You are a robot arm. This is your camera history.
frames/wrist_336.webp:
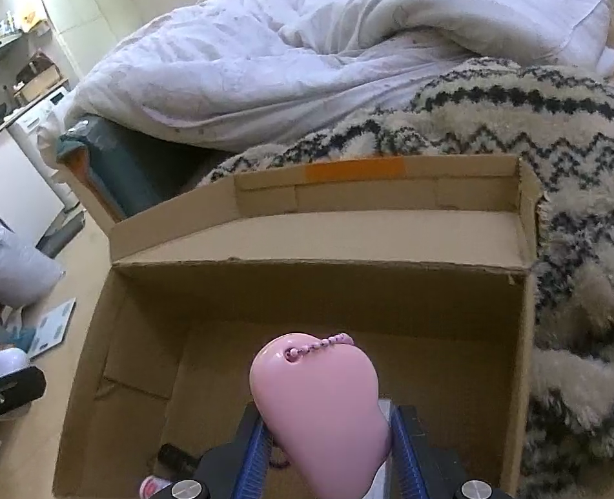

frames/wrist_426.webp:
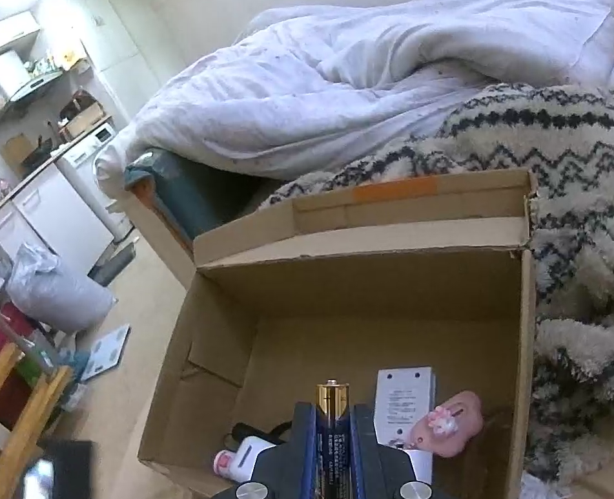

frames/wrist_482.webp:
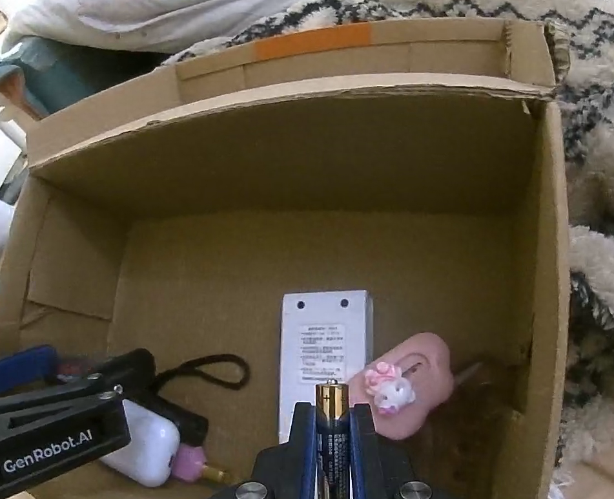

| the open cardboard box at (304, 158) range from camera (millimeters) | 179 |
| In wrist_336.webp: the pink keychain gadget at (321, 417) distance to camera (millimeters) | 104 |
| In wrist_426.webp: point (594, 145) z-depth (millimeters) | 335 |
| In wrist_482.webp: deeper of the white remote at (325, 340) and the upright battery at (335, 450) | white remote |
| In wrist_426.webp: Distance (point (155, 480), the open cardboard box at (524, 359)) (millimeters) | 386 |
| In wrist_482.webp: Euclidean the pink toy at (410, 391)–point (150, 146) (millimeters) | 165 |
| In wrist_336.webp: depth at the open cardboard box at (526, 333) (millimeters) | 142 |
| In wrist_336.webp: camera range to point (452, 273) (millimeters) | 172 |
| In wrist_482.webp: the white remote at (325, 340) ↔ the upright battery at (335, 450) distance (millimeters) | 85 |
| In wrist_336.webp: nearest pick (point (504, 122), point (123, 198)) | point (504, 122) |
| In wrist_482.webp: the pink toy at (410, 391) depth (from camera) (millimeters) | 153 |
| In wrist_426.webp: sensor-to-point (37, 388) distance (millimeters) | 1334 |
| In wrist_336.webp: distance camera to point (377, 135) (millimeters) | 414 |
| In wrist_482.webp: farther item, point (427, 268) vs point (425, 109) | point (427, 268) |
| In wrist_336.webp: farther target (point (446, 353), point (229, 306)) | point (229, 306) |
